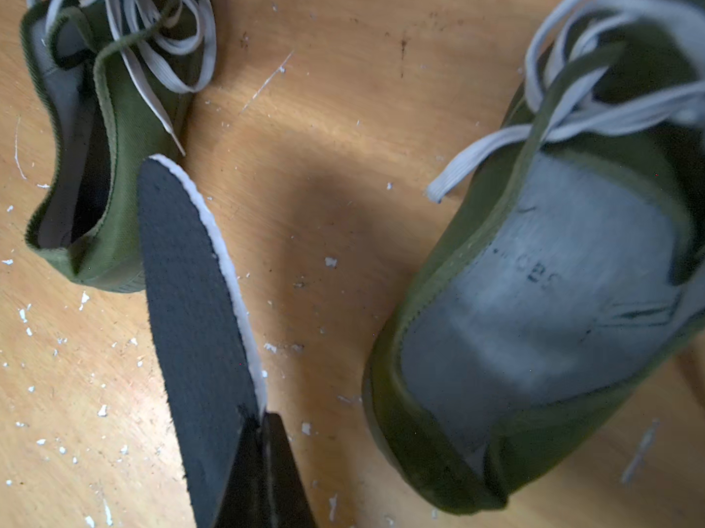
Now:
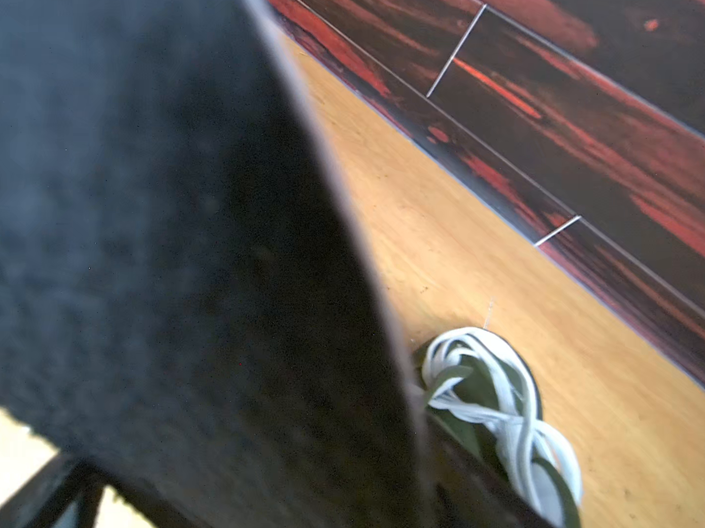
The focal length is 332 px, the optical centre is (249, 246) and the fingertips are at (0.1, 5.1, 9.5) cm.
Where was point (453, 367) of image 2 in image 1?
[580, 61]
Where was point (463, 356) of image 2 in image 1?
[602, 35]
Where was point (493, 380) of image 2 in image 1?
[675, 37]
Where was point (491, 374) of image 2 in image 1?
[669, 30]
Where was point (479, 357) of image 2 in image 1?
[635, 18]
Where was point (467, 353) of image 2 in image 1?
[609, 25]
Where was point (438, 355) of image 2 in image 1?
[552, 59]
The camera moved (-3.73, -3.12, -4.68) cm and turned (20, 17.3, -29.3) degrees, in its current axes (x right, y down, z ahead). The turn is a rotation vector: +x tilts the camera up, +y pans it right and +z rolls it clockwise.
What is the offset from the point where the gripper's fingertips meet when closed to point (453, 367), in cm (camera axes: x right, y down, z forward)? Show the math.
Same point in image 1: (580, 61)
Lens distortion: small, but non-square pixels can throw off triangulation
Estimated depth ≈ 22.3 cm
Right of the camera ≈ 13.7 cm
Down from the camera ≈ 7.6 cm
From the fingertips = (right, down, depth) - fingertips = (13.7, 7.6, 22.3) - (0.1, 5.1, 9.5) = (13.6, 2.5, 12.8) cm
Between the fingers? no
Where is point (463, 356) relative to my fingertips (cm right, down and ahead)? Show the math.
Same point in image 1: (602, 35)
Lens distortion: small, but non-square pixels can throw off triangulation
Estimated depth ≈ 22.9 cm
Right of the camera ≈ 14.8 cm
Down from the camera ≈ 7.1 cm
From the fingertips = (right, down, depth) - fingertips = (14.8, 7.1, 22.9) - (0.1, 5.1, 9.5) = (14.7, 2.0, 13.4) cm
Between the fingers? no
